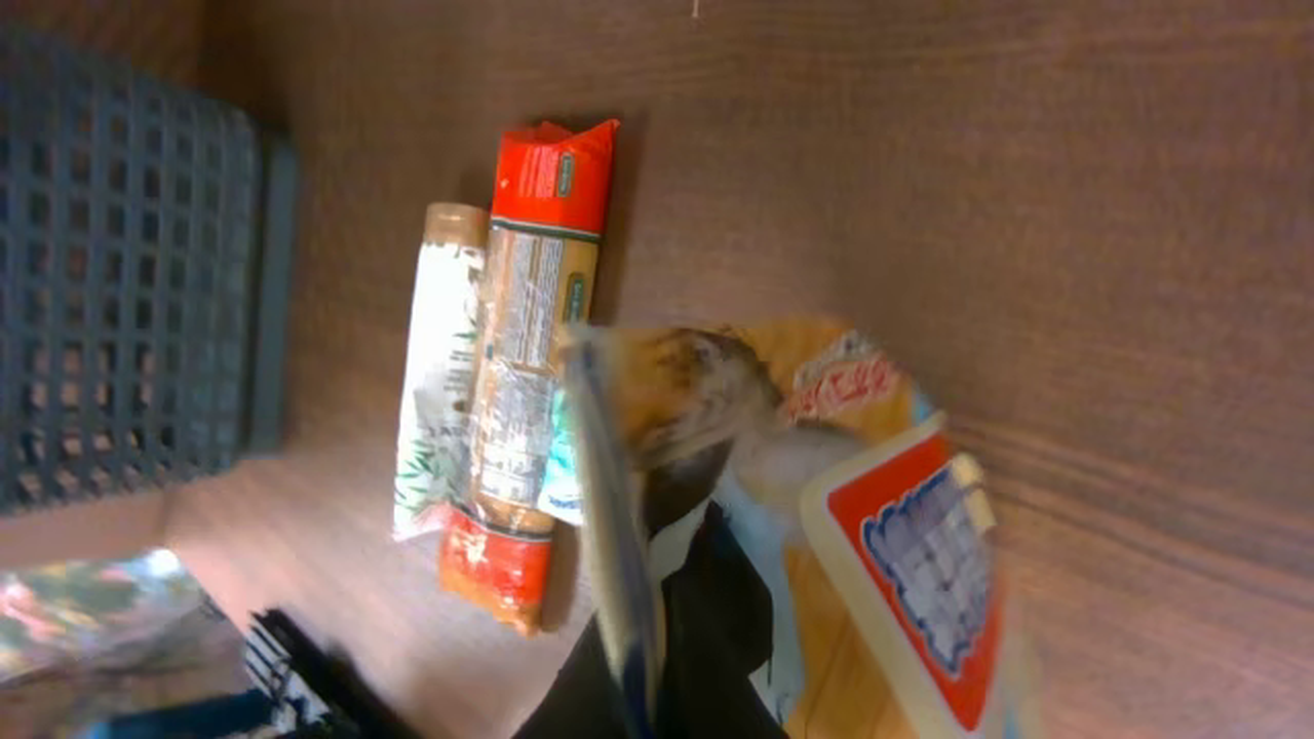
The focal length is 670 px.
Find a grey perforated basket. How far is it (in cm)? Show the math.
Pixel: (148, 183)
Opposite edges: (147, 79), (147, 485)
Size in the image = 485 - 79 = 406 px
Real size ≈ 34.7 cm
Distance from the camera = focal length * real size / size in the image = 670 * 34.7 / 406 = 57.3 cm
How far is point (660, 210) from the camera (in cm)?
37.4
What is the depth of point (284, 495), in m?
0.650
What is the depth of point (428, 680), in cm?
49.6
